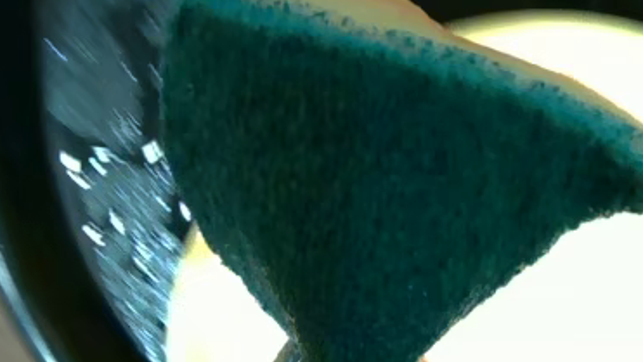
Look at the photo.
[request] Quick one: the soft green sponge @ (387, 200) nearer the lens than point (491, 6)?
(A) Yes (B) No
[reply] A
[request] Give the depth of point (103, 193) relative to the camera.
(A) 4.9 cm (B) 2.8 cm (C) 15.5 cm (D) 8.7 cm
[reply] C
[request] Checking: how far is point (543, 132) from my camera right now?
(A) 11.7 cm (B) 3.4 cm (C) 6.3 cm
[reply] C
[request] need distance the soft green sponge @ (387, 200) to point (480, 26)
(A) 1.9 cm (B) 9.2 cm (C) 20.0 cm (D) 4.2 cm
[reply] B
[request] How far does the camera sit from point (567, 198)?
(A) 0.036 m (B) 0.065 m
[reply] B
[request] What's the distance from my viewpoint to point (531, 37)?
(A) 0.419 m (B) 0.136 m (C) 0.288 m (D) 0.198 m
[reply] B
